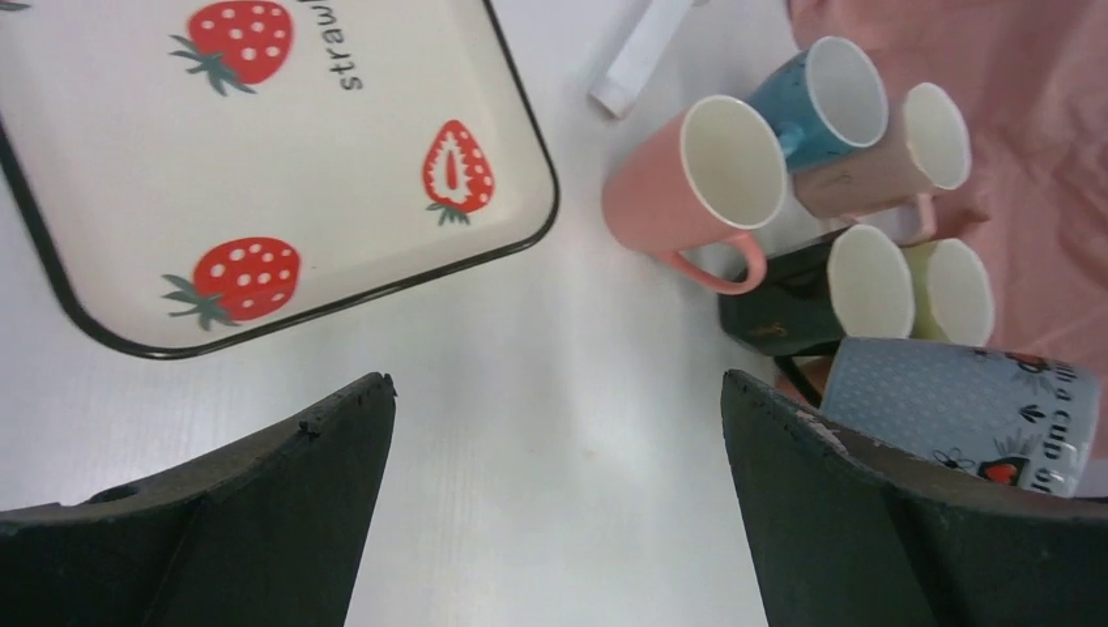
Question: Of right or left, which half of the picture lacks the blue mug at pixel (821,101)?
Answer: left

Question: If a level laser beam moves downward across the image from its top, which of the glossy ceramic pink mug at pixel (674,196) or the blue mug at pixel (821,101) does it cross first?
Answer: the blue mug

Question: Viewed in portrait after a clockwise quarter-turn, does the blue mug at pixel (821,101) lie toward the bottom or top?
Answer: bottom

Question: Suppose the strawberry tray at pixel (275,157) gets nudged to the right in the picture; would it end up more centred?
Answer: yes

